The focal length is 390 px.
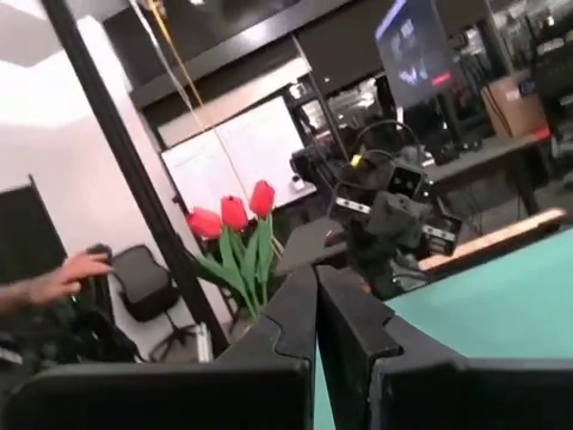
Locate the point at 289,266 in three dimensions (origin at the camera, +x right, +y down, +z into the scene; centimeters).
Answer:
(0.9, 15.1, 113.3)

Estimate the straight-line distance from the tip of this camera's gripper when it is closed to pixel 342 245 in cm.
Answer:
101.6

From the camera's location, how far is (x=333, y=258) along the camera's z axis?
3.599 ft

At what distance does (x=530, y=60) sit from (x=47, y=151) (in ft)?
11.567

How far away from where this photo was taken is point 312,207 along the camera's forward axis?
350.5cm

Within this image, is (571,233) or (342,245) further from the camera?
(342,245)

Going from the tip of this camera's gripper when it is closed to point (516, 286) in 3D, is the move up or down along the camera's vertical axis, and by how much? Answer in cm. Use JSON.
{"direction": "down", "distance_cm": 9.4}

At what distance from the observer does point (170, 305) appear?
3.775m

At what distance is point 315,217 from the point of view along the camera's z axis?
351.8cm

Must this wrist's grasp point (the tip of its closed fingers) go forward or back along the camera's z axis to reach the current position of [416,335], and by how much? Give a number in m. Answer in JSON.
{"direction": "back", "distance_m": 0.042}

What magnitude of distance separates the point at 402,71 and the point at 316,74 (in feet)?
8.029

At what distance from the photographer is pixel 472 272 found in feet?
2.343

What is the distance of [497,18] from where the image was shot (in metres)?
3.383

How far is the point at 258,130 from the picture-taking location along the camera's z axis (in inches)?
135.56

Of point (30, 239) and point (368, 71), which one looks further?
point (368, 71)

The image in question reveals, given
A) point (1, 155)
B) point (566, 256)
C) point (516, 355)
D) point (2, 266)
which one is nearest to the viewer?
point (516, 355)

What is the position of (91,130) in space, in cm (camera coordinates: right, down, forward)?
(-181.6, -78.4, 358.0)

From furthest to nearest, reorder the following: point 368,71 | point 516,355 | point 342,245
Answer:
1. point 368,71
2. point 342,245
3. point 516,355

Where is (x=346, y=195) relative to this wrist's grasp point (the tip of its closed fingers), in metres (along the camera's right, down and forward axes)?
(0.073, -0.046, 0.427)

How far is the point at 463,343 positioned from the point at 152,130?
375.9 cm

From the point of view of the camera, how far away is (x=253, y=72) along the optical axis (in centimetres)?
365.3

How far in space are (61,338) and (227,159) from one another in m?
2.849

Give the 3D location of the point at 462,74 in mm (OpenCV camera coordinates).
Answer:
(469, -374, 1029)

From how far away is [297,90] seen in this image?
3.631 metres

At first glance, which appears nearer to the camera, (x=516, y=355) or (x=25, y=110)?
(x=516, y=355)

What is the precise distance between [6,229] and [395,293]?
2.425 meters

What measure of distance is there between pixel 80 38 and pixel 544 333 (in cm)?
90.0
